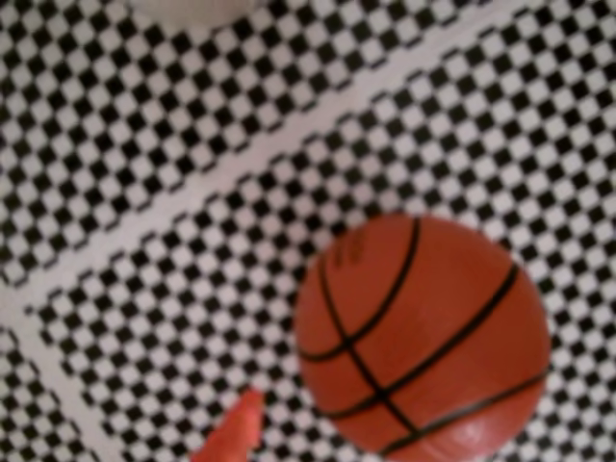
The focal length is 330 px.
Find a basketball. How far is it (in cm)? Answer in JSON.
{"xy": [422, 334], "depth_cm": 5.8}
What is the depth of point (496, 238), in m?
0.112
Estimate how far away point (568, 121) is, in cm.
10.8
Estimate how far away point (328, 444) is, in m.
0.119
